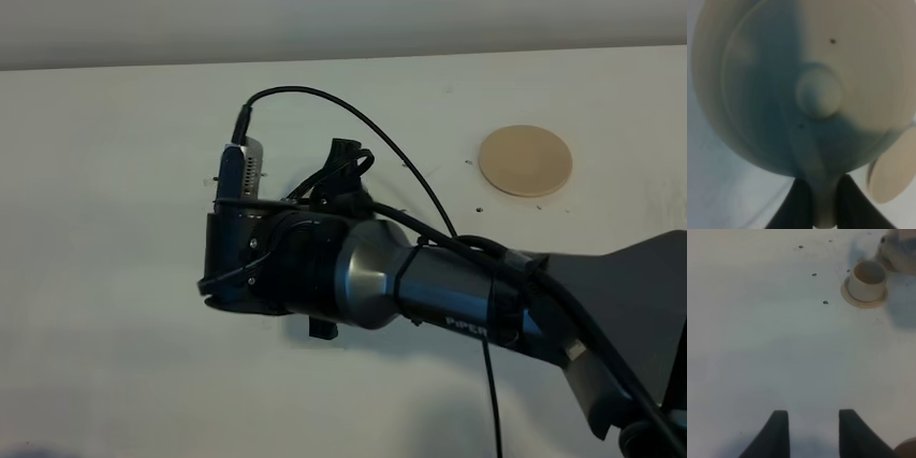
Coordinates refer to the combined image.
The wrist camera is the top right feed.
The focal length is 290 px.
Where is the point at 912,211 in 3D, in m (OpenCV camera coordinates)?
(0.186, 0.162, 0.488)

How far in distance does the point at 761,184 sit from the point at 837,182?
159 mm

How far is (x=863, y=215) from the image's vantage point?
84 millimetres

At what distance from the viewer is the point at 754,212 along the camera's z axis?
0.857 ft

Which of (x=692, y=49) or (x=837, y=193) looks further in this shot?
(x=692, y=49)

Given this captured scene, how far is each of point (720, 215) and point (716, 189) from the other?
0.027m

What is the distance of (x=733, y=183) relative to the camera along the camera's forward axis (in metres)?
0.235

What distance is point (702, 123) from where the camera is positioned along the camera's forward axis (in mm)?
200

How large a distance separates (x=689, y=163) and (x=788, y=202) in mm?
132

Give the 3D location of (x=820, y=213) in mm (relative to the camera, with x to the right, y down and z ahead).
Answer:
(7, 36, 105)

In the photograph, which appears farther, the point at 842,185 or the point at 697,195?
the point at 697,195

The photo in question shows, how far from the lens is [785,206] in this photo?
0.092 metres

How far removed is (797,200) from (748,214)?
0.179 m

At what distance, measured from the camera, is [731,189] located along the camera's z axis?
0.771ft

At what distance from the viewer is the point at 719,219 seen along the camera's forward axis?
23.9 centimetres

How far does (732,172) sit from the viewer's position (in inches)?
9.05

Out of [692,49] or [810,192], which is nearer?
[810,192]

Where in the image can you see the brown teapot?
(813,81)
